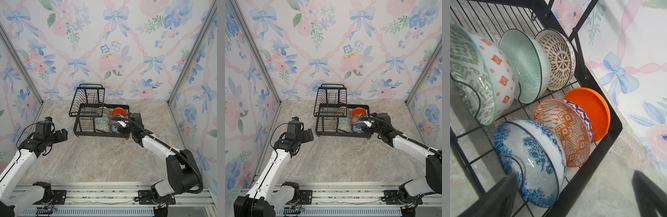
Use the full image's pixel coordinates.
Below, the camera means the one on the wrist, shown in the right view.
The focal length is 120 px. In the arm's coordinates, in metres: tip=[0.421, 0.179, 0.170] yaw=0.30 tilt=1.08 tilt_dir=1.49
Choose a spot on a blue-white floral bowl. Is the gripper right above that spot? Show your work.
Blue-white floral bowl: at (531, 161)
Spot straight below the gripper: (524, 178)
Gap right in the image ~ 0.005 m
Gap up in the image ~ 0.024 m
Image right, in the arm's axes = (cos(yaw), sin(yaw)) = (cos(0.30), sin(0.30)) = (0.955, 0.296)
Image up, in the arm's axes = (-sin(yaw), cos(yaw)) = (-0.296, 0.955)
Move = gap right * image right + gap up * image up = 0.005 * (0.955, 0.296) + 0.024 * (-0.296, 0.955) = (-0.002, 0.024) m
New position = tip + move = (0.421, 0.179) + (-0.002, 0.024) = (0.419, 0.203) m
Length of the move = sqrt((-0.002)**2 + 0.024**2) = 0.024 m
Lined up (within 0.02 m)? 0.024 >= 0.02, so no
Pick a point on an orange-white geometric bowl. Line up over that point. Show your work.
Orange-white geometric bowl: at (567, 133)
Spot straight below the gripper: (524, 178)
Gap right in the image ~ 0.067 m
Gap up in the image ~ 0.078 m
Image right, in the arm's axes = (cos(yaw), sin(yaw)) = (cos(0.30), sin(0.30)) = (0.955, 0.296)
Image up, in the arm's axes = (-sin(yaw), cos(yaw)) = (-0.296, 0.955)
Move = gap right * image right + gap up * image up = 0.067 * (0.955, 0.296) + 0.078 * (-0.296, 0.955) = (0.041, 0.094) m
New position = tip + move = (0.421, 0.179) + (0.041, 0.094) = (0.462, 0.273) m
Length of the move = sqrt(0.041**2 + 0.094**2) = 0.103 m
Lined up before the move (within 0.02 m)? 0.103 >= 0.02, so no
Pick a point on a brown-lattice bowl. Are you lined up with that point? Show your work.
Brown-lattice bowl: at (559, 59)
Spot straight below the gripper: (524, 178)
Gap right in the image ~ 0.017 m
Gap up in the image ~ 0.205 m
Image right, in the arm's axes = (cos(yaw), sin(yaw)) = (cos(0.30), sin(0.30)) = (0.955, 0.296)
Image up, in the arm's axes = (-sin(yaw), cos(yaw)) = (-0.296, 0.955)
Move = gap right * image right + gap up * image up = 0.017 * (0.955, 0.296) + 0.205 * (-0.296, 0.955) = (-0.044, 0.201) m
New position = tip + move = (0.421, 0.179) + (-0.044, 0.201) = (0.377, 0.380) m
Length of the move = sqrt((-0.044)**2 + 0.201**2) = 0.206 m
Lined up (within 0.02 m)? 0.206 >= 0.02, so no
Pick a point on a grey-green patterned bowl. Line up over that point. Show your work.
Grey-green patterned bowl: at (475, 75)
Spot straight below the gripper: (524, 178)
Gap right in the image ~ -0.107 m
Gap up in the image ~ 0.141 m
Image right, in the arm's axes = (cos(yaw), sin(yaw)) = (cos(0.30), sin(0.30)) = (0.955, 0.296)
Image up, in the arm's axes = (-sin(yaw), cos(yaw)) = (-0.296, 0.955)
Move = gap right * image right + gap up * image up = -0.107 * (0.955, 0.296) + 0.141 * (-0.296, 0.955) = (-0.144, 0.103) m
New position = tip + move = (0.421, 0.179) + (-0.144, 0.103) = (0.277, 0.282) m
Length of the move = sqrt((-0.144)**2 + 0.103**2) = 0.177 m
Lined up before the move (within 0.02 m)? 0.177 >= 0.02, so no
